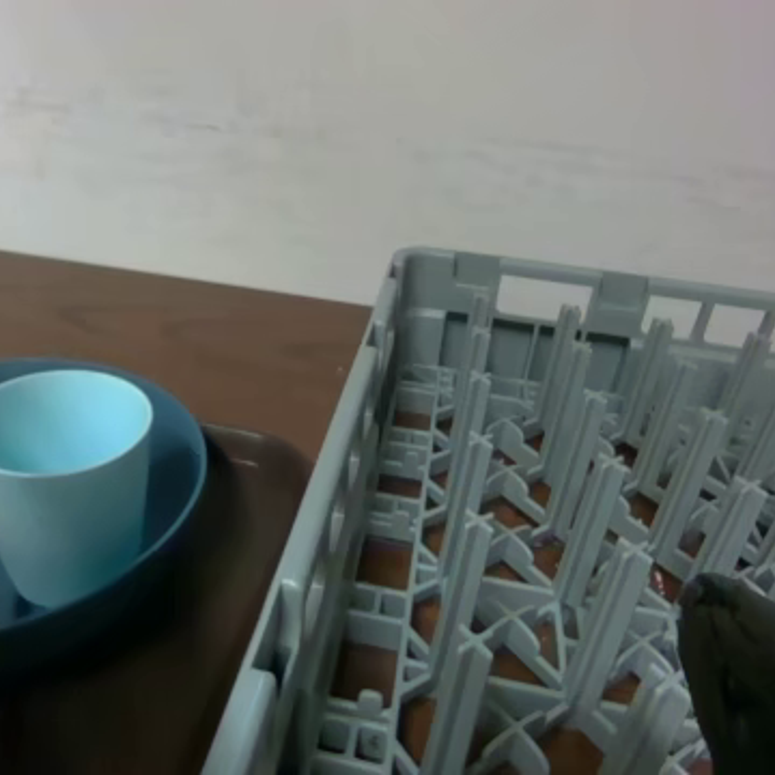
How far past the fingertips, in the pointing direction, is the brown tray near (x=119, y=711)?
5 in
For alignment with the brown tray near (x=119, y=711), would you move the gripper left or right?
left
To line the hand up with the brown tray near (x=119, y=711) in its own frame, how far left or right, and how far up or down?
left by 3 in, down by 6 in
